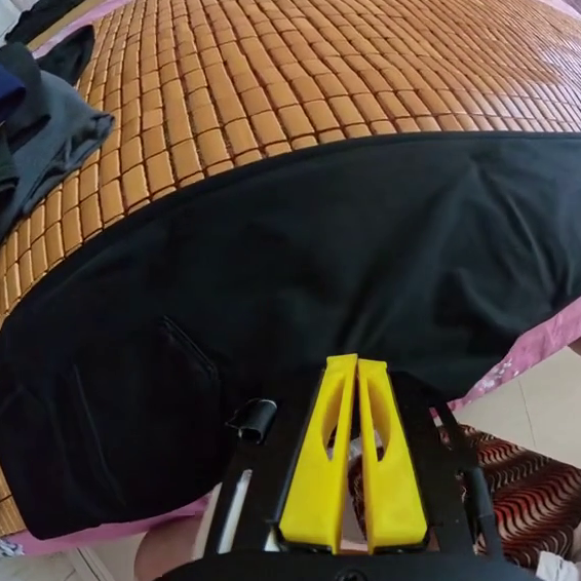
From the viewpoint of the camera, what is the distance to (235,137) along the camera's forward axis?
249 mm

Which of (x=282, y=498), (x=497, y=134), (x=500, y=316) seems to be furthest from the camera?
(x=497, y=134)

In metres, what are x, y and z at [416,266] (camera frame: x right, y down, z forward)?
(0.090, -0.020, 0.199)

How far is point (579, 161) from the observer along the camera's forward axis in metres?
0.235

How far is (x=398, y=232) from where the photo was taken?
206 mm

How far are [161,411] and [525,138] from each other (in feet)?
1.440

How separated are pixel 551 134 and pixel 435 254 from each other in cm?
27.8

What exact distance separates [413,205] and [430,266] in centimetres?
5.2

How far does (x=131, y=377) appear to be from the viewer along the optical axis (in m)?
0.193

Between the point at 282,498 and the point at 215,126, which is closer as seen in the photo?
the point at 282,498

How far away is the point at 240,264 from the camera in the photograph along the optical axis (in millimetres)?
204

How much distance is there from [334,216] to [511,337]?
0.560 feet

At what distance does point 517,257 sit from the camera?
0.646 feet

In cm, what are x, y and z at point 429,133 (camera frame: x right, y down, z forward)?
(11.9, -15.4, 23.6)

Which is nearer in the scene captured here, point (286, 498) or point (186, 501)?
point (286, 498)

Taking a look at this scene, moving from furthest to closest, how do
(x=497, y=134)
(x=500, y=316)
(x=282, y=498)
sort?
1. (x=497, y=134)
2. (x=500, y=316)
3. (x=282, y=498)

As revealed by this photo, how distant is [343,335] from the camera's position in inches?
7.54

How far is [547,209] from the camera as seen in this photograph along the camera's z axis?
8.28 inches

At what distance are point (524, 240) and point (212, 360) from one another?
27.3 cm

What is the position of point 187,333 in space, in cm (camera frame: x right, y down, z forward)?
(-7.2, 2.7, 19.7)

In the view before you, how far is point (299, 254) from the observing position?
0.204 m

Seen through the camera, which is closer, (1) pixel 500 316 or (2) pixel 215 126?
(1) pixel 500 316

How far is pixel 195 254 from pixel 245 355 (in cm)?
8.0
